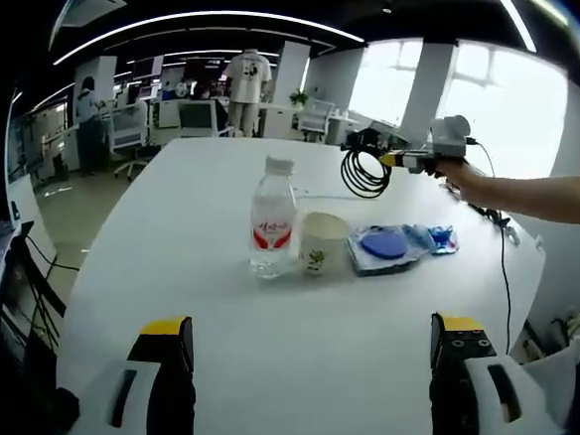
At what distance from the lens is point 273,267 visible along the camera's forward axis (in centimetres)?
28.9

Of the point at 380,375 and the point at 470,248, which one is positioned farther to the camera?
the point at 470,248

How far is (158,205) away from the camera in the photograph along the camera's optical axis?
1.341 ft

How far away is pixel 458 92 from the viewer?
5.529ft

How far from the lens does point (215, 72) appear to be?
2.46 metres

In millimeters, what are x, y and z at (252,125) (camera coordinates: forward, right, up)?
(2569, -505, 1214)

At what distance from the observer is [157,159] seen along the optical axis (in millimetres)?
632

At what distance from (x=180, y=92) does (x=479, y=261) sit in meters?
5.73

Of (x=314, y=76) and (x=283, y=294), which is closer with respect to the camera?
(x=283, y=294)

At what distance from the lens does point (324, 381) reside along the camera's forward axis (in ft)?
0.59

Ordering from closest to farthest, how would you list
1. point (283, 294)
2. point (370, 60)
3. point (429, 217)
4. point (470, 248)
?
point (283, 294)
point (470, 248)
point (429, 217)
point (370, 60)

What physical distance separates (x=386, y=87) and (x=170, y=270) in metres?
4.05

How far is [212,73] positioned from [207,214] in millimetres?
3146

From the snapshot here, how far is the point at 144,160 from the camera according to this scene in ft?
7.14

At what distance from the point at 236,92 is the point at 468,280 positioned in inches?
104.72

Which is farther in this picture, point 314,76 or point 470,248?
point 314,76

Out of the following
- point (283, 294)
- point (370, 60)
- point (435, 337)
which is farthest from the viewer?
point (370, 60)

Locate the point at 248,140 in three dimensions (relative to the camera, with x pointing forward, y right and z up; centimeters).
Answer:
(92.8, -19.6, 36.0)

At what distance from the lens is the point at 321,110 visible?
9.735ft

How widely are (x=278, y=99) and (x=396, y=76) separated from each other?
10.543 feet

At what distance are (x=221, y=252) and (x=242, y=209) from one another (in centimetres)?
13.7

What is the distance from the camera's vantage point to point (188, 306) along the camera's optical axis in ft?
0.77

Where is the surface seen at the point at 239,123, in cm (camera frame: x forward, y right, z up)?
(248.5, -66.3, 121.6)
